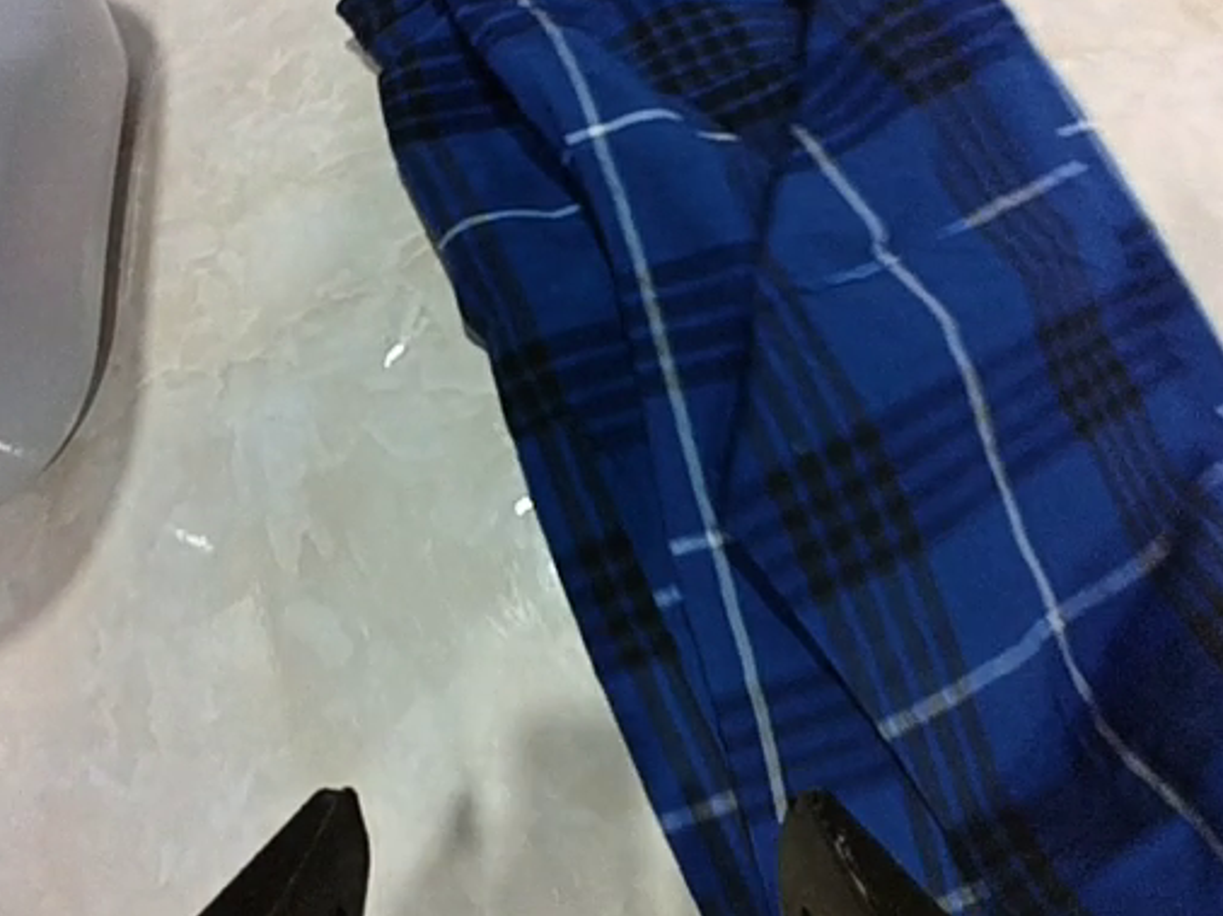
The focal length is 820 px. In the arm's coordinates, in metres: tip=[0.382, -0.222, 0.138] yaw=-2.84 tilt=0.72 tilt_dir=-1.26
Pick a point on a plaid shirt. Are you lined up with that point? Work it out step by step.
Plaid shirt: pixel (926, 530)
Spot straight below the gripper: (577, 728)
Offset right in the picture ~ 0.095 m
Offset up in the picture ~ 0.052 m
Picture right, in the arm's axes = (cos(yaw), sin(yaw)) = (cos(-2.84), sin(-2.84)) = (-0.955, -0.297)
Picture up, in the arm's axes = (-sin(yaw), cos(yaw)) = (0.297, -0.955)
Move = offset right * picture right + offset up * picture up = 0.095 * (-0.955, -0.297) + 0.052 * (0.297, -0.955) = (-0.075, -0.078) m
Goal = tip + move = (0.382, -0.222) + (-0.075, -0.078) = (0.307, -0.300) m
Length of the move = sqrt((-0.075)**2 + (-0.078)**2) = 0.108 m
Lined up (within 0.02 m)? 0.108 >= 0.02, so no
